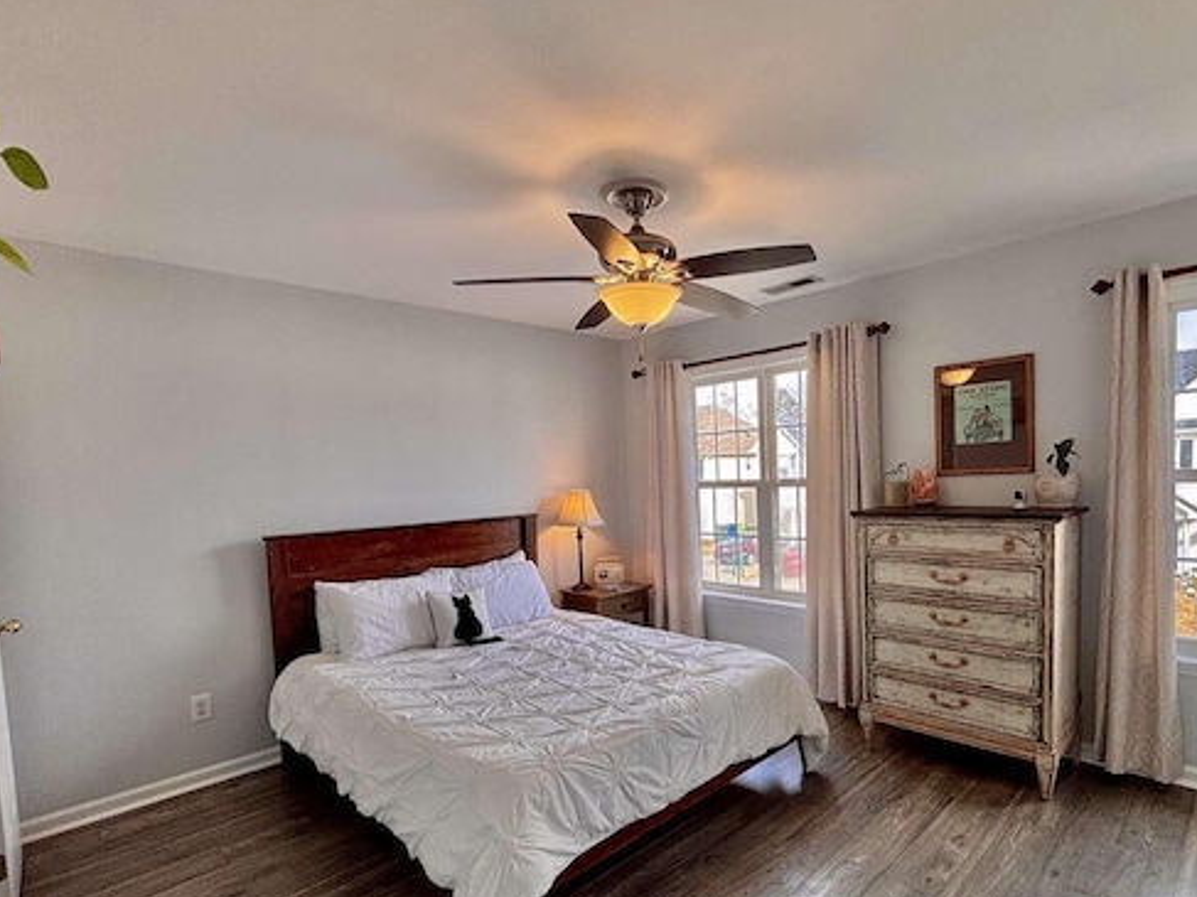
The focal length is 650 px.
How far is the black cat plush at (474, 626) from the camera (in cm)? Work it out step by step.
Edge pixels: (453, 596), (490, 643)
Real size ≈ 31.7 cm
Size in the image = sqrt((490 - 453)^2 + (643 - 596)^2) = 60 px
Distance from the camera = focal length * real size / size in the image = 650 * 31.7 / 60 = 343.4 cm
